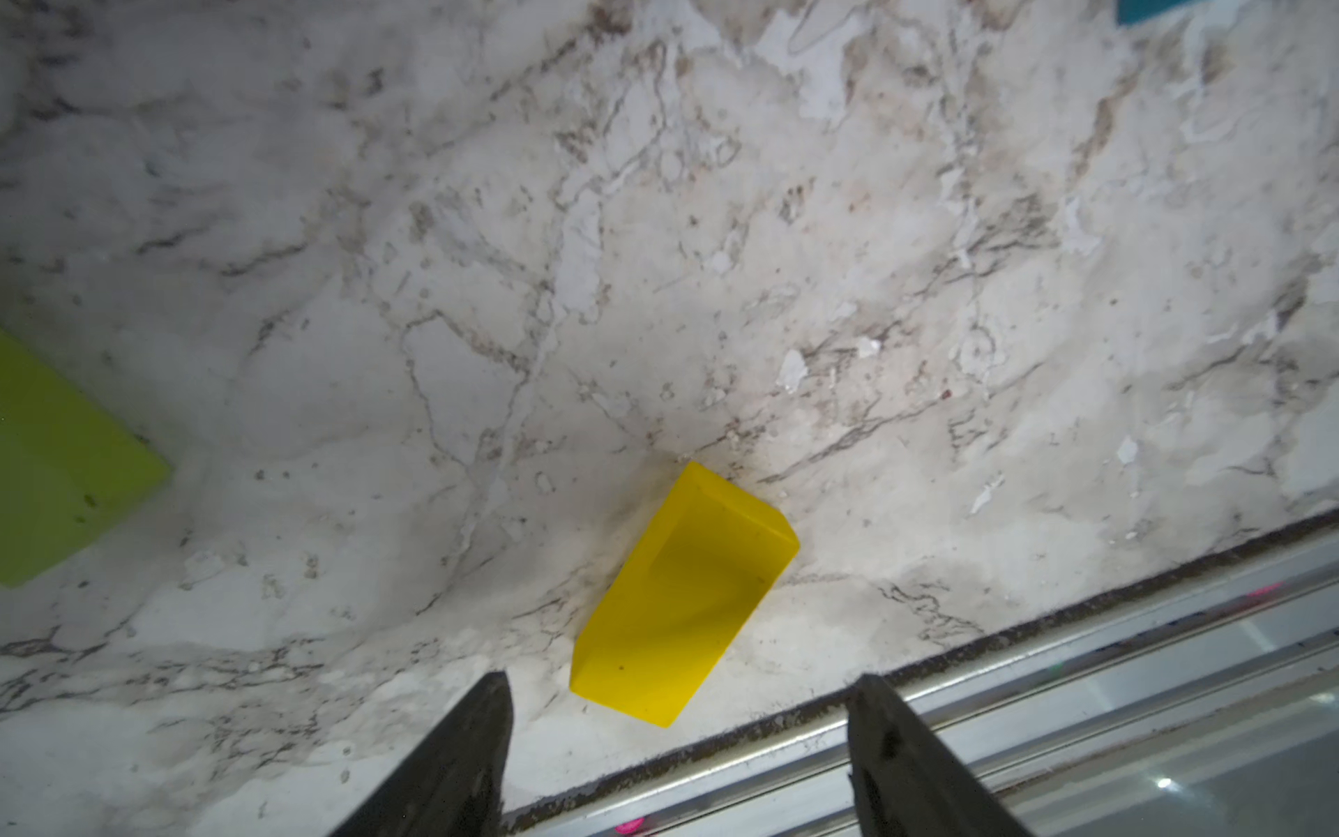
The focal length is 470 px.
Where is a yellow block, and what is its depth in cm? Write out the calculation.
Pixel: (718, 545)
Endpoints: (622, 567), (732, 637)
Apparent size = √((732 - 622)² + (637 - 567)²) = 130 px
Real size ≈ 3.0 cm
Depth = focal length · real size / apparent size = 470 · 3.0 / 130 = 10.8 cm
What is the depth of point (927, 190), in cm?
10.4
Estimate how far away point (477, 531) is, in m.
0.118
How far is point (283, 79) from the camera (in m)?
0.085
